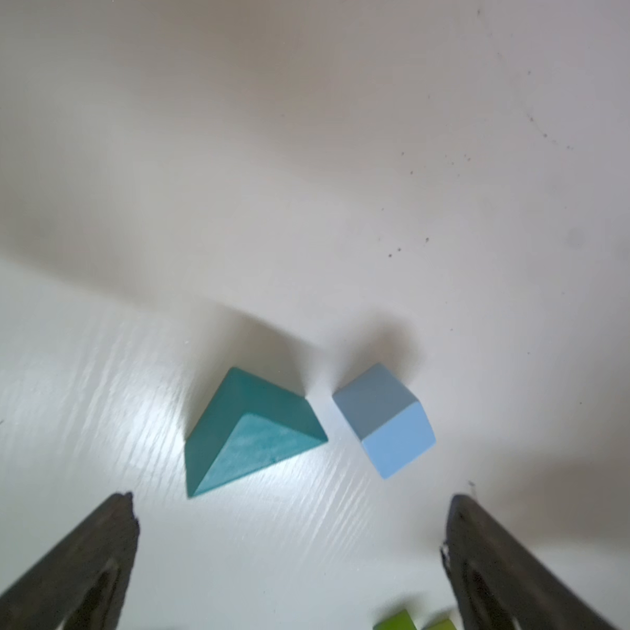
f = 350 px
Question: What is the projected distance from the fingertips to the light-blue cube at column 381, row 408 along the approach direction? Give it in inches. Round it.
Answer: 2

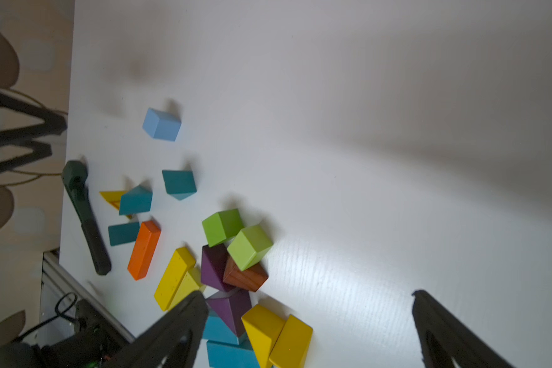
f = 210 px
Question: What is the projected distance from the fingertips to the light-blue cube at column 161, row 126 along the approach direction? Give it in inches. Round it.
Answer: 9

